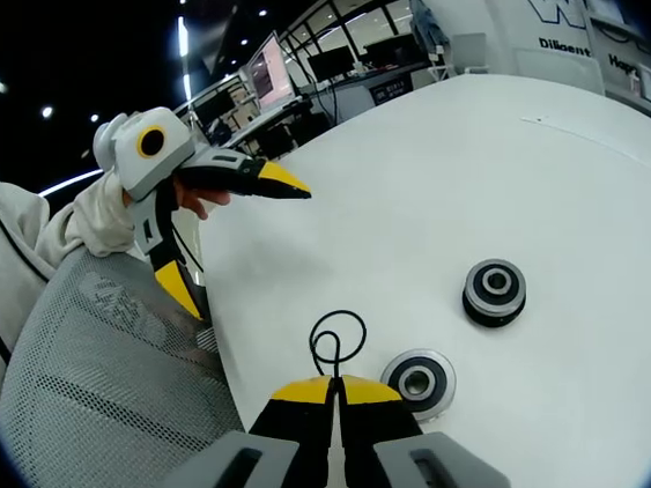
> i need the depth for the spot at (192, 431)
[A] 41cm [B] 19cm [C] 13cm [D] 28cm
C
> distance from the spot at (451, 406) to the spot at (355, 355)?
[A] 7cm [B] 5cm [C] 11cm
A
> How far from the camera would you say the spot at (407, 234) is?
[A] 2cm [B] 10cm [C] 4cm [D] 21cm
D
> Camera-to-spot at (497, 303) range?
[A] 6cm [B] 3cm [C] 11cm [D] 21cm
C
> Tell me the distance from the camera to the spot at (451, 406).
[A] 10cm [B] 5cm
A
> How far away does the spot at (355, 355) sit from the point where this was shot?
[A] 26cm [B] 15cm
B
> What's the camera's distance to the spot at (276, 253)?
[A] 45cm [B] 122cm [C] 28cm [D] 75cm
C
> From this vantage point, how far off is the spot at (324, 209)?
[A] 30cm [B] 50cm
A
